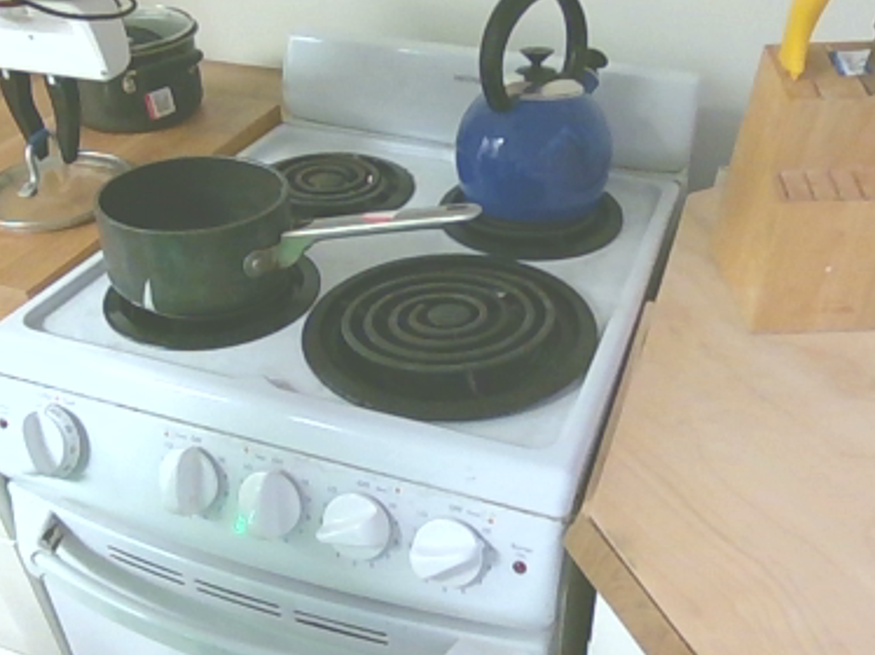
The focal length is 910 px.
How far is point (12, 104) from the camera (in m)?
0.876
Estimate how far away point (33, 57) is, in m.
0.828
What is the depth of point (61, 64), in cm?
82.2
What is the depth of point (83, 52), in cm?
80.8
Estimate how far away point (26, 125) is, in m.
0.885
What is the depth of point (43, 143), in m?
0.909
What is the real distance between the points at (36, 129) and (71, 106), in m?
0.054
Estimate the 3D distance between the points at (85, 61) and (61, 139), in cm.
10.1
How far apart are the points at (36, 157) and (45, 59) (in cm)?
11.8
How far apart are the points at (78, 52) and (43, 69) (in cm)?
4.8
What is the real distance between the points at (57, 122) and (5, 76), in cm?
6.2
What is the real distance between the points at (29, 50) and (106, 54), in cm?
8.1
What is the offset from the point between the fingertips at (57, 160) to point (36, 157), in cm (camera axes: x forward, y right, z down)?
-0.7, -1.8, -0.1
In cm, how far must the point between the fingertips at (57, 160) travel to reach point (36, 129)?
3.5
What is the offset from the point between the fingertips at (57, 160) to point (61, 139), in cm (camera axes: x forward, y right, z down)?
-3.1, 1.8, -1.5
